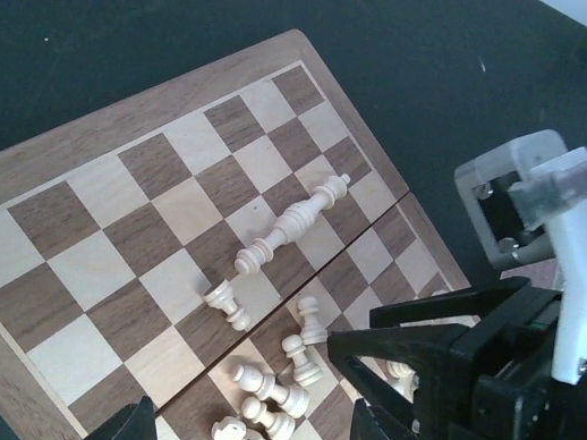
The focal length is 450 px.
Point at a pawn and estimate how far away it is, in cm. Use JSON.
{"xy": [279, 424], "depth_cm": 22.6}
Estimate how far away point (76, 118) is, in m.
0.252
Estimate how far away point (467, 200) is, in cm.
14.7
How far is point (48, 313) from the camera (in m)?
0.201
